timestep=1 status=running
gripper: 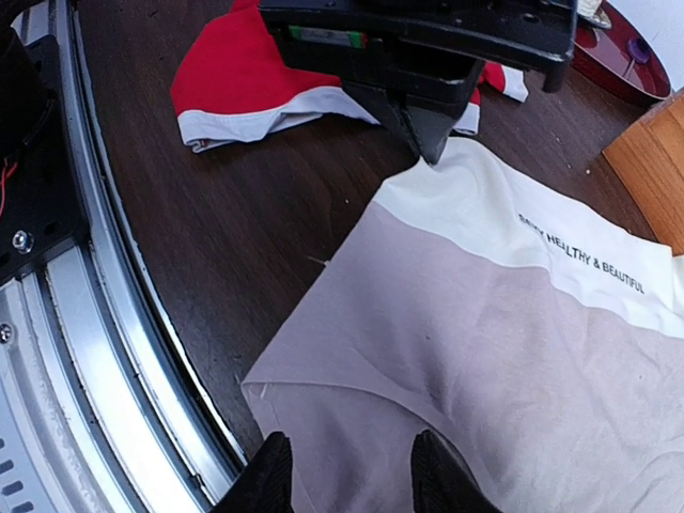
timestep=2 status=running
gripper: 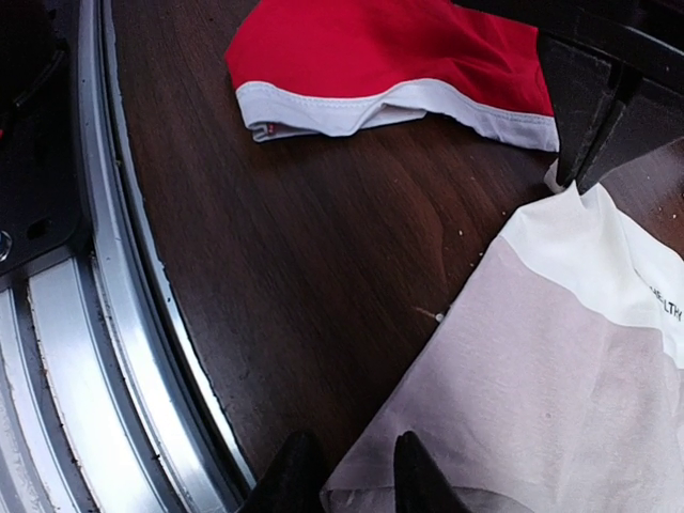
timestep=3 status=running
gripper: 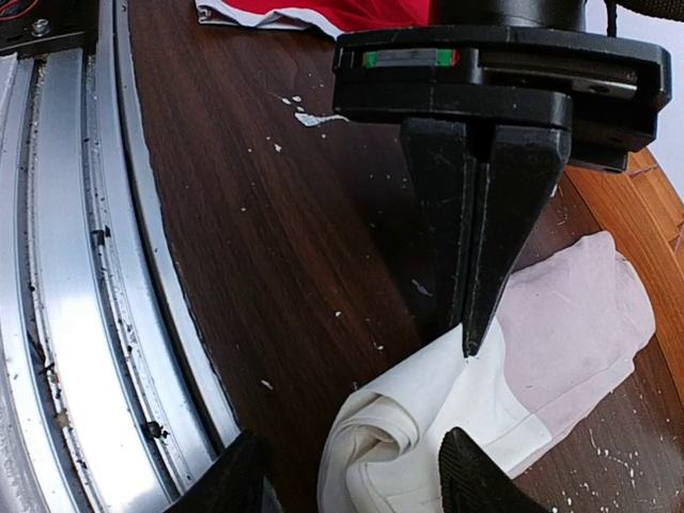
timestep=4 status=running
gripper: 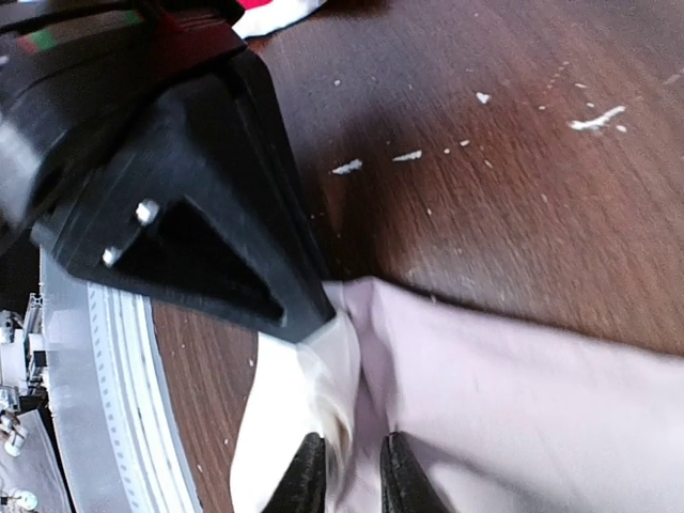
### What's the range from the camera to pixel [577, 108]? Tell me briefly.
Looks like 7.7 centimeters.

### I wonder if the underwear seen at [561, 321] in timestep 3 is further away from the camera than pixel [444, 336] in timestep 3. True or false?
true

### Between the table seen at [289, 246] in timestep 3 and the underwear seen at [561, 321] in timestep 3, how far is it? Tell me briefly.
approx 14.9 centimeters

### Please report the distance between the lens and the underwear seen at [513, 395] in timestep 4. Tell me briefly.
Close to 8.2 centimeters.

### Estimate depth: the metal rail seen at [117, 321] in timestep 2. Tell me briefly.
Around 9.7 centimeters.

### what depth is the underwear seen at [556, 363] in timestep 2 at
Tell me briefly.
Approximately 11.6 centimeters.

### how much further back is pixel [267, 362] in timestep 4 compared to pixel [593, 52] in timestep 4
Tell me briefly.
5.8 centimeters more distance.

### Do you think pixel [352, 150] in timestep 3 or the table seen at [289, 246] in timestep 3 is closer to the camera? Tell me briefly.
The table seen at [289, 246] in timestep 3 is closer to the camera.

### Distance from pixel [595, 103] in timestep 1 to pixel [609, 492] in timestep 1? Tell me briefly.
Approximately 32.6 centimeters.

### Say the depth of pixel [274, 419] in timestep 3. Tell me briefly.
Approximately 10.8 centimeters.

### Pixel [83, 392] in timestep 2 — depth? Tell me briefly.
Roughly 8.6 centimeters from the viewpoint.

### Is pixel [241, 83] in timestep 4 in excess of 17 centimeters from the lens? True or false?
false

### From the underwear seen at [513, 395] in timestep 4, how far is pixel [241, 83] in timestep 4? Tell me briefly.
Around 10.8 centimeters, point to point.

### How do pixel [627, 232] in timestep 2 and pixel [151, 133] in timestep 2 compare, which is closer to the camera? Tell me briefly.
Pixel [151, 133] in timestep 2 is closer to the camera.

